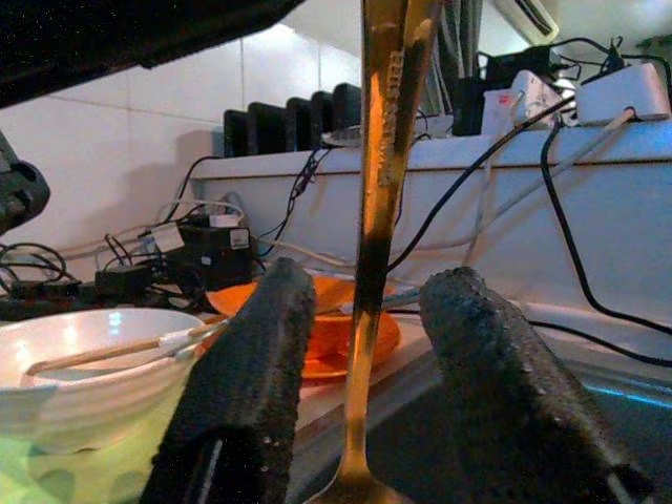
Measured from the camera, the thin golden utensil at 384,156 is 0.077 metres away.
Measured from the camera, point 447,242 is 0.504 metres away.
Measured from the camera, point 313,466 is 0.273 metres away.
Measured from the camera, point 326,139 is 0.602 metres away.
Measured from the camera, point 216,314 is 0.578 metres away.
